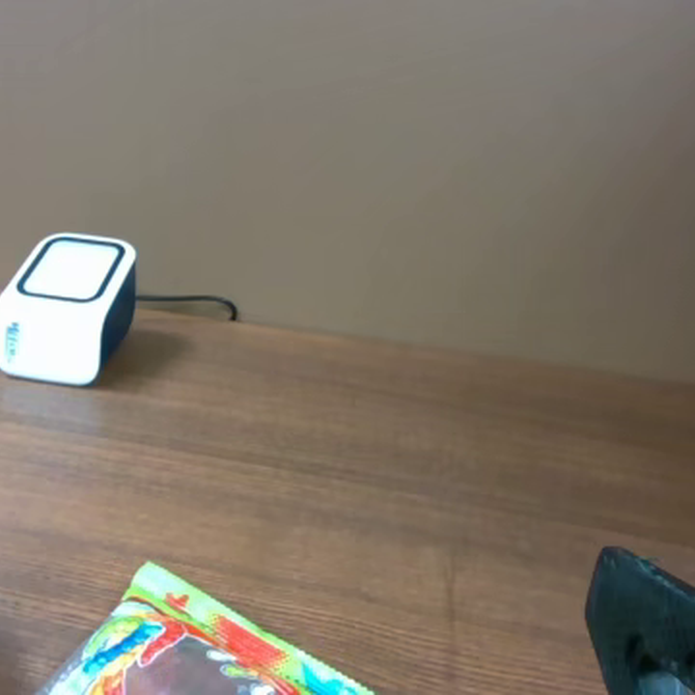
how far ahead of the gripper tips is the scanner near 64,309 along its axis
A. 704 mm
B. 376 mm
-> B
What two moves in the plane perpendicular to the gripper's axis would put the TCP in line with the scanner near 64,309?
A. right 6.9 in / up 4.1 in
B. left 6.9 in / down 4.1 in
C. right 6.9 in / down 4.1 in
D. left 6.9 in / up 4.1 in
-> B
